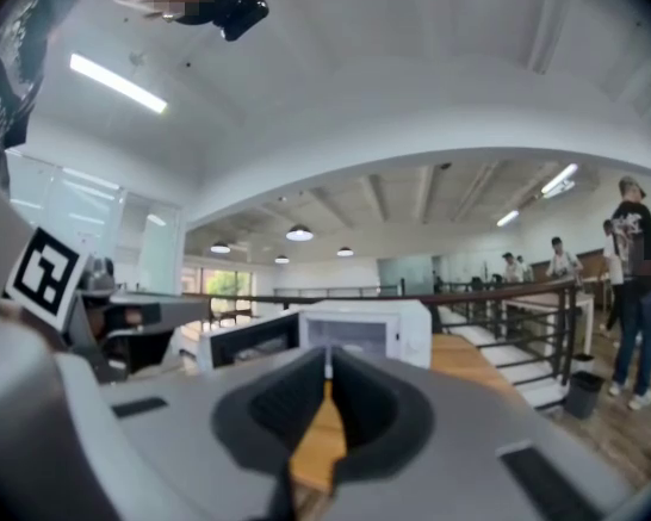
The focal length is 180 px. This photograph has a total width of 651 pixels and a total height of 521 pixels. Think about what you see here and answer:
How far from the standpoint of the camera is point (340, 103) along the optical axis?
5.472 feet

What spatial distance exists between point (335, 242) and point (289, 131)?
4.28 m

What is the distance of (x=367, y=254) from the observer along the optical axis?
5541mm

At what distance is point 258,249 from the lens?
5.76 meters

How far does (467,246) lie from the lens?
4.29m

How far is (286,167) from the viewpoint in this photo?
6.013 ft

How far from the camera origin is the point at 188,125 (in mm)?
2030

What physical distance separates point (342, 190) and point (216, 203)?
114.26 inches

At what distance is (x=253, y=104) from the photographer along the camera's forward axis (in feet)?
6.91

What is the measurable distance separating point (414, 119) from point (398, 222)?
4.29m

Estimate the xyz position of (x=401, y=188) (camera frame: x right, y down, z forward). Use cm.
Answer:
(185.2, -175.8, 403.5)

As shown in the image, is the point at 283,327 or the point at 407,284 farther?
the point at 407,284

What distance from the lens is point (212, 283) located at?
489.2cm

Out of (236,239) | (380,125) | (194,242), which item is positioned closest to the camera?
(380,125)

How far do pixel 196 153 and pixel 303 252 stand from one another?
4218mm

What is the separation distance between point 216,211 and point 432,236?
5323 millimetres

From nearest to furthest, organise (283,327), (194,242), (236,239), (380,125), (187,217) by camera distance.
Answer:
(283,327)
(380,125)
(187,217)
(194,242)
(236,239)

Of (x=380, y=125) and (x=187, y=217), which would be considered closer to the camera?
(x=380, y=125)

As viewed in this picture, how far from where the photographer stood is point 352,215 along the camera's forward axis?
5.38 meters

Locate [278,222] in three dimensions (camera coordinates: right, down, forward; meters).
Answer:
(-1.442, -1.170, 5.333)

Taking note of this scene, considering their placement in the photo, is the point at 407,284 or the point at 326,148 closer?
the point at 326,148

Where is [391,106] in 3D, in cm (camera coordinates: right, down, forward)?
(66.7, -156.3, 142.7)

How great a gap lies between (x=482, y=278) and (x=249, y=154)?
599.2cm
